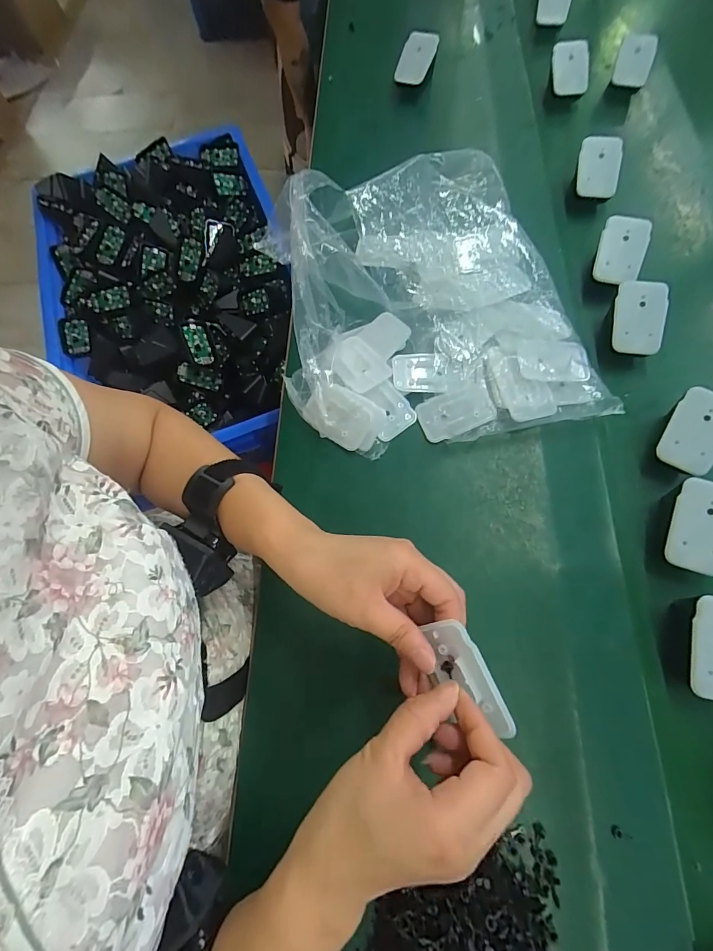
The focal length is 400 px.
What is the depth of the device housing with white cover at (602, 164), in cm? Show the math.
Edge pixels: (599, 136), (599, 200)
Actual span ≈ 7.0 cm
Span in the image = 200 - 136 = 64 px
Depth = focal length * actual span / span in the image = 400 * 7.0 / 64 = 43.8 cm
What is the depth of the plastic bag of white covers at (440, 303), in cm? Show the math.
Edge pixels: (285, 388), (576, 333)
Actual span ≈ 28.5 cm
Span in the image = sqrt((576 - 285)^2 + (388 - 333)^2) = 296 px
Depth = focal length * actual span / span in the image = 400 * 28.5 / 296 = 38.5 cm
